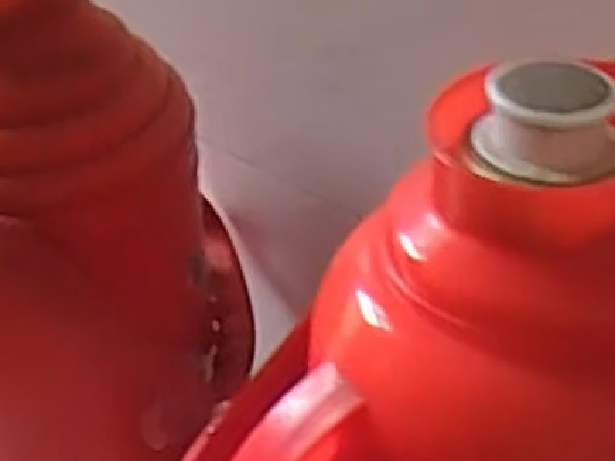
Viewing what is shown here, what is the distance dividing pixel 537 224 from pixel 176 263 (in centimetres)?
24.2

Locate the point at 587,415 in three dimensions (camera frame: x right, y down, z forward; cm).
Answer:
(8.4, 5.6, 33.2)

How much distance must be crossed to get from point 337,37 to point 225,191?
14.5 centimetres

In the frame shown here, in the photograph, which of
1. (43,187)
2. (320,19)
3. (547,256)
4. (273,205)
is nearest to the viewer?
(547,256)

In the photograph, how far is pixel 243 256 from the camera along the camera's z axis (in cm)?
64.6

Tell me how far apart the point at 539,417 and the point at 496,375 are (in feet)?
0.06

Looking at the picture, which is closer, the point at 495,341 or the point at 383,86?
the point at 495,341

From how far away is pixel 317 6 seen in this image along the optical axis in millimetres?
505

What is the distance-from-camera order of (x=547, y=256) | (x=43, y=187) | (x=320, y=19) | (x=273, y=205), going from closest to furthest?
1. (x=547, y=256)
2. (x=43, y=187)
3. (x=320, y=19)
4. (x=273, y=205)

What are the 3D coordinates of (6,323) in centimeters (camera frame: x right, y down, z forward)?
(-13.1, 4.0, 49.3)

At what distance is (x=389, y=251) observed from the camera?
0.37m

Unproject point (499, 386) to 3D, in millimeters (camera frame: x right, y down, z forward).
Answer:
(58, 47, 335)

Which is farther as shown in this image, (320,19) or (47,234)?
(320,19)

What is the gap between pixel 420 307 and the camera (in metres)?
0.35

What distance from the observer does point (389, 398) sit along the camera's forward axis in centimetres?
36.0

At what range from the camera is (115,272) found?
1.597 ft

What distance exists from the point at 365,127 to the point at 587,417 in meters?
0.25

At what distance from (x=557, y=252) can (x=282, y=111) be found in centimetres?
27.7

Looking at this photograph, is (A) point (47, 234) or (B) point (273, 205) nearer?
(A) point (47, 234)

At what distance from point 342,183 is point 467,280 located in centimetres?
25.6

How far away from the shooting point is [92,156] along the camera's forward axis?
468mm

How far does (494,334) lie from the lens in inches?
13.04

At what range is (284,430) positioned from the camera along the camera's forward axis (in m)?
0.36
